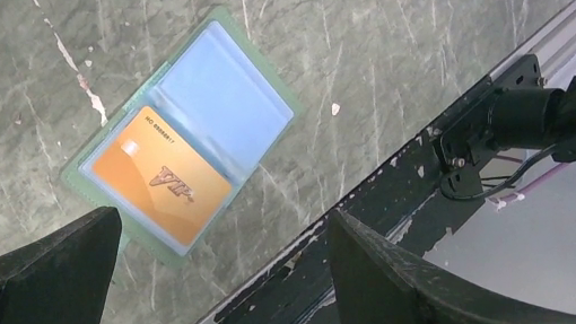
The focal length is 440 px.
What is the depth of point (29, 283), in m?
0.09
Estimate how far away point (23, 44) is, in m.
0.25
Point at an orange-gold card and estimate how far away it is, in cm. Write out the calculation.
Pixel: (148, 164)
Endpoints: (118, 136), (209, 219)
Span in pixels = sqrt((209 - 118)^2 + (219 - 136)^2) = 123 px
Actual span ≈ 8.5 cm
Depth = focal length * actual span / span in pixels = 440 * 8.5 / 123 = 30.4 cm
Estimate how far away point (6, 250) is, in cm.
25.6
